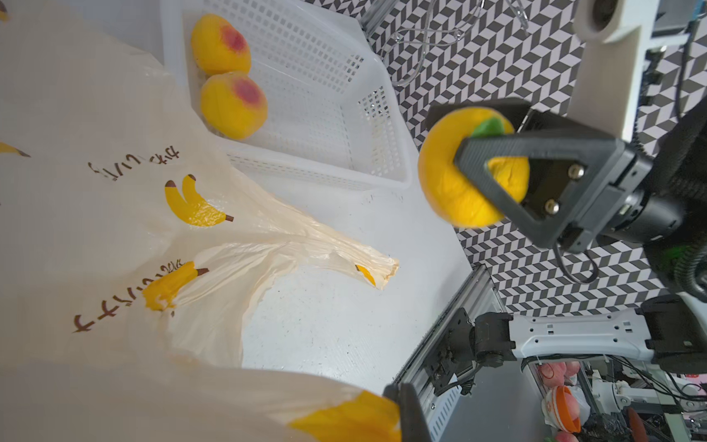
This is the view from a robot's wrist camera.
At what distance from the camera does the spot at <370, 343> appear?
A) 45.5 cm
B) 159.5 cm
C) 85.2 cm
A
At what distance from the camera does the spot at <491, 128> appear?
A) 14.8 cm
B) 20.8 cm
A
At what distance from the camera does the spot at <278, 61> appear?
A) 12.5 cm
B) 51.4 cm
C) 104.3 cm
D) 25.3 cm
B
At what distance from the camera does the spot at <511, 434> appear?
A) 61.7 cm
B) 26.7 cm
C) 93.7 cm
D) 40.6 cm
A
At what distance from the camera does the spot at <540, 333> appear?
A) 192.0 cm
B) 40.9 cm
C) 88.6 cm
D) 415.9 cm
B
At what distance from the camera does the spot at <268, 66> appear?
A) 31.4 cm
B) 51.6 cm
B
